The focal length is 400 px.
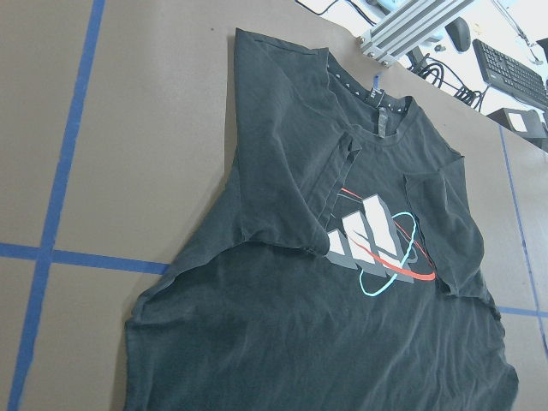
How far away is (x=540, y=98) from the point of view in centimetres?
132.2

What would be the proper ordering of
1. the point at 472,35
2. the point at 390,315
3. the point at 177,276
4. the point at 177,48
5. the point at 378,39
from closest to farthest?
1. the point at 177,276
2. the point at 177,48
3. the point at 390,315
4. the point at 378,39
5. the point at 472,35

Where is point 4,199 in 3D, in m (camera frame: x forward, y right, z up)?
(0.295, -0.200, 0.007)

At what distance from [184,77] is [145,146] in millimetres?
98

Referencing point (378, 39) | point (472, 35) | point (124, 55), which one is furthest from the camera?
point (472, 35)

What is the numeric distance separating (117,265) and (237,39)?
0.971 ft

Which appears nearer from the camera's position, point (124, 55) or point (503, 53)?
point (124, 55)

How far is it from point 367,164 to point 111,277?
0.367 m

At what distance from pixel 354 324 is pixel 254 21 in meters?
0.391

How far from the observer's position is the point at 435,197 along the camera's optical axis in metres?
0.582

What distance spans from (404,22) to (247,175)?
34.8 cm

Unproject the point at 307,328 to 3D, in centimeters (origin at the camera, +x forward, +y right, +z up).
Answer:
(41.0, 3.4, -12.4)

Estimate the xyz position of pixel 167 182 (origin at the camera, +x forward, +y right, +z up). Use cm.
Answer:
(37.4, -10.1, 2.4)

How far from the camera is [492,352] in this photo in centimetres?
58.9

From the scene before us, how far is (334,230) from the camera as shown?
48.0 centimetres

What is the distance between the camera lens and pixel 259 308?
38.5 centimetres

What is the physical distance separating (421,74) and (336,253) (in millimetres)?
540

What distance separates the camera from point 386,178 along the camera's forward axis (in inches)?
22.40

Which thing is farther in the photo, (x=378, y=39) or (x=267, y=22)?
(x=378, y=39)

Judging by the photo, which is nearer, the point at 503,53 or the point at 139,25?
the point at 139,25

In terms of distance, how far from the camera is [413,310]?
1.690ft

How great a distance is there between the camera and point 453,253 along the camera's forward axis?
23.40 inches

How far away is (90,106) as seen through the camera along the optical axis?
35.2cm
